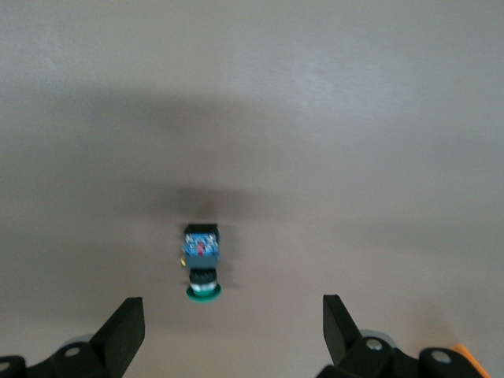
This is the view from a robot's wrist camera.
Prompt: How far off is the button at (202, 268) from the hand's fingertips?
Options: 15.4 cm | 7.6 cm
Response: 15.4 cm

